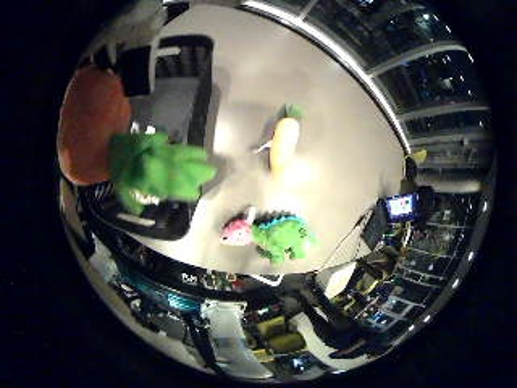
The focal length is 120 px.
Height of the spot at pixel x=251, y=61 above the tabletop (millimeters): 0
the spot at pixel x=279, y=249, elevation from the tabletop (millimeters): 67
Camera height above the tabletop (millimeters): 307
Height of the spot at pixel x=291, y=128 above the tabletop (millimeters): 57
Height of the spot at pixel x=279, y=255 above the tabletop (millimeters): 66
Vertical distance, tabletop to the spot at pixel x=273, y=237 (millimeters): 58
